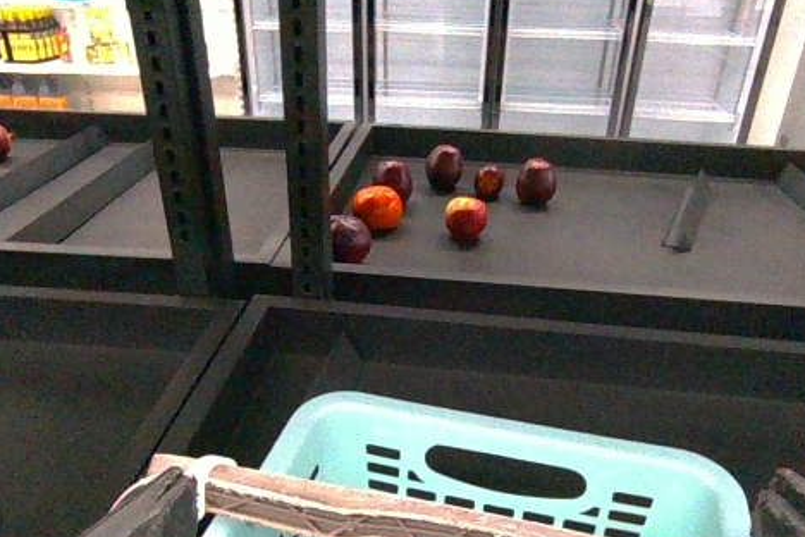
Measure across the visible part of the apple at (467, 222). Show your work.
True span ~ 7.6 cm
Edge pixels: (467, 197), (467, 241)
Span in the image = 241 - 197 = 44 px
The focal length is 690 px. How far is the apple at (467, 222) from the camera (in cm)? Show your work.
Depth = focal length * true span / span in the image = 690 * 7.6 / 44 = 119.2 cm
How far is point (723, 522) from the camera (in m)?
0.39
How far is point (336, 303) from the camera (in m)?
0.86
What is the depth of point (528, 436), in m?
0.44
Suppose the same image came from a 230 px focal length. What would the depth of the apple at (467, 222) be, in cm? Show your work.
Depth = focal length * true span / span in the image = 230 * 7.6 / 44 = 39.7 cm
